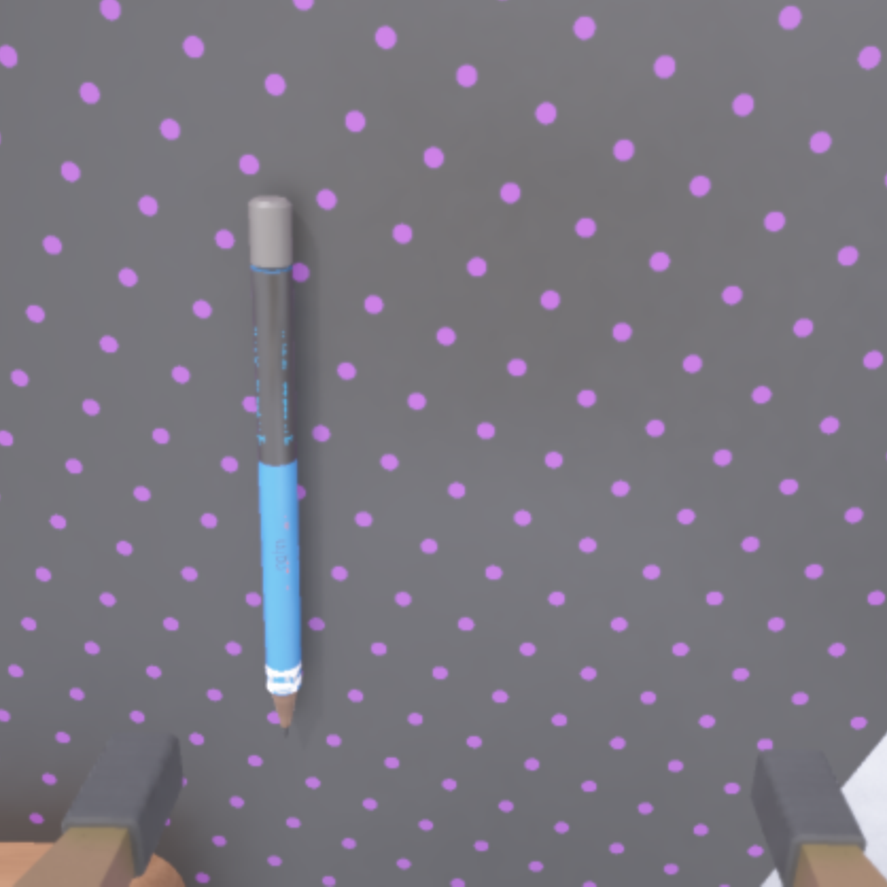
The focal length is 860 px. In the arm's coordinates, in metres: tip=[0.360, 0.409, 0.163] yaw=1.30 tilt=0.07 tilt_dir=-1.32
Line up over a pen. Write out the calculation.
Pen: pixel (276, 444)
Where the gripper would land: (496, 516)
Error right in the picture ≈ -0.047 m
Error up in the picture ≈ 0.019 m
Picture right, in the arm's axes = (cos(yaw), sin(yaw)) = (cos(1.30), sin(1.30)) = (0.267, 0.964)
Picture up, in the arm's axes = (-sin(yaw), cos(yaw)) = (-0.964, 0.267)
Move = error right × picture right + error up × picture up = -0.047 × (0.267, 0.964) + 0.019 × (-0.964, 0.267) = (-0.031, -0.040) m
New position = tip + move = (0.360, 0.409) + (-0.031, -0.040) = (0.329, 0.369) m
Length of the move = √((-0.031)² + (-0.040)²) = 0.051 m
Lined up already (within 0.02 m)? 0.051 ≥ 0.02, so no
